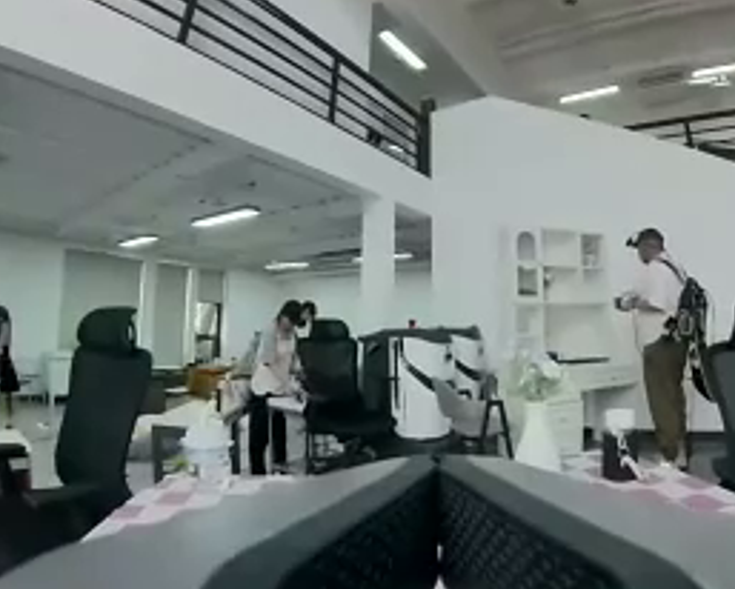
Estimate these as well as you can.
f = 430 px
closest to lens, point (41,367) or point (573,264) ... Point (573,264).
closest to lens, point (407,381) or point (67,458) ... Point (67,458).
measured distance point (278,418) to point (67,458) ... 2.17 meters.
